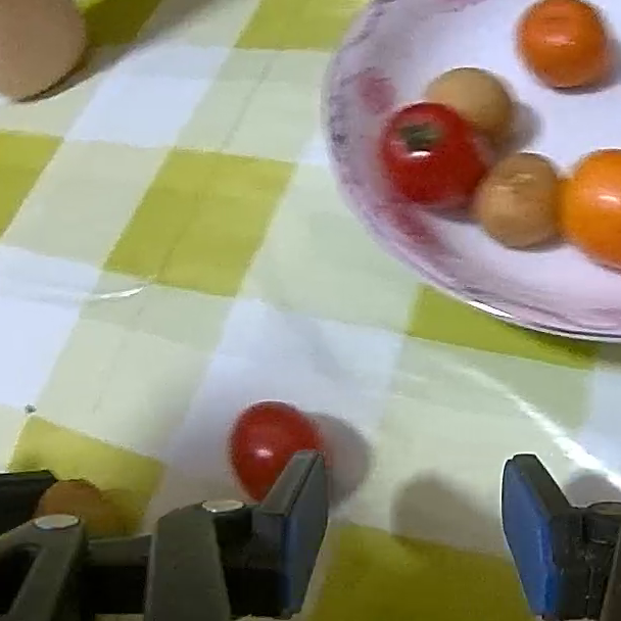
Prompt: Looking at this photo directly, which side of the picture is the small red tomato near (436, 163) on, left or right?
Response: right

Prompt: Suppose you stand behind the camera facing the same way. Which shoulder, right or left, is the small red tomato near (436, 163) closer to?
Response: right

